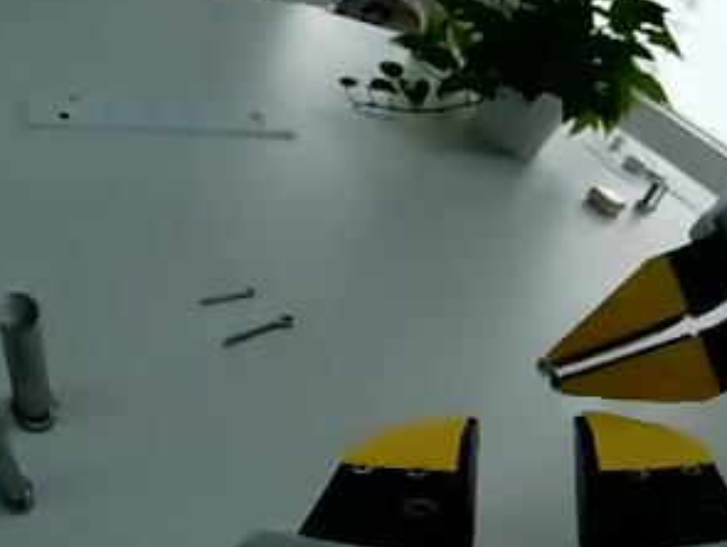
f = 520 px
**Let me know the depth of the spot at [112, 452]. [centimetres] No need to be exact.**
Estimated at 22 centimetres.

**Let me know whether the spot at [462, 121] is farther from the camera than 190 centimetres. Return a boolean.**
false

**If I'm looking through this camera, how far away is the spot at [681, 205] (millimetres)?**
Close to 1130 millimetres.

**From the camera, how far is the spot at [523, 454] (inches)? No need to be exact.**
The depth is 12 inches.

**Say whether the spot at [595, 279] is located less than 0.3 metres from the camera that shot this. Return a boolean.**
false

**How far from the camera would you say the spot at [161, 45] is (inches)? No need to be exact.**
Around 23 inches.

